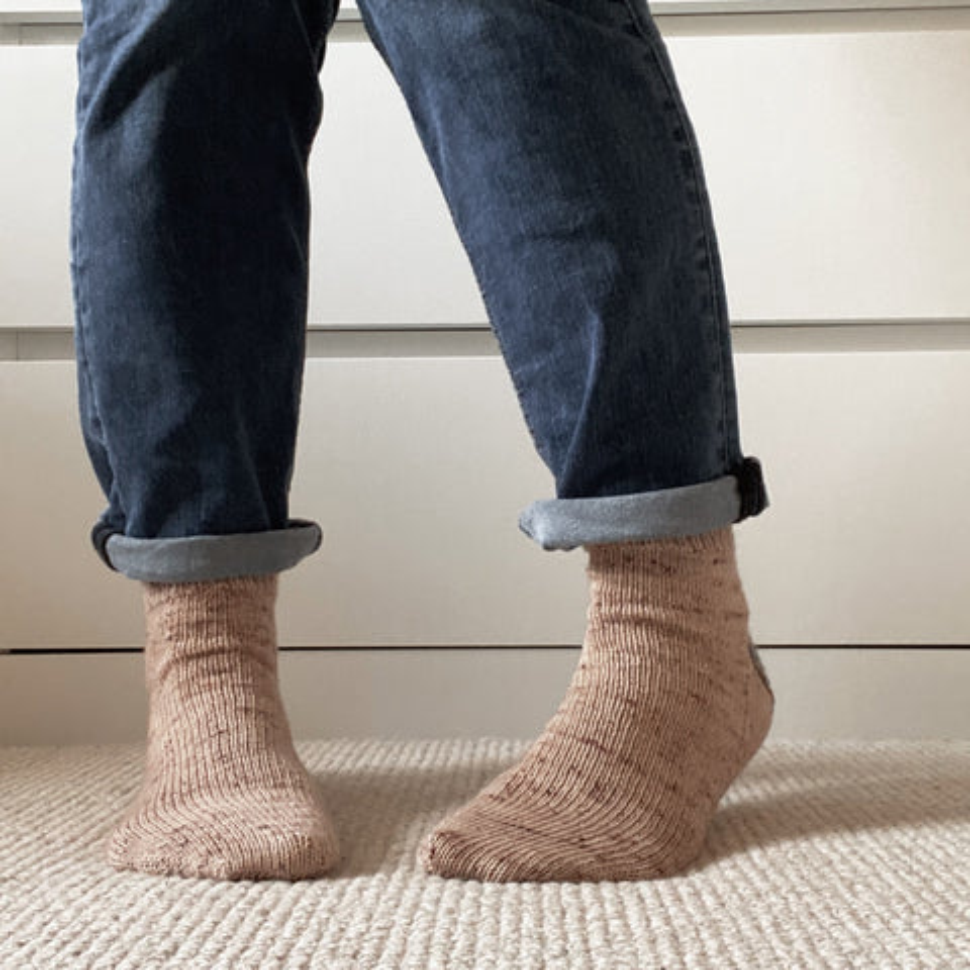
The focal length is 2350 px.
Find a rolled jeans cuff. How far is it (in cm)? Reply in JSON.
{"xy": [647, 512], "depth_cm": 132.2}
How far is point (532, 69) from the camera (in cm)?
131.0
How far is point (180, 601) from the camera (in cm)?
142.4
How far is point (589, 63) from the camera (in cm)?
131.3
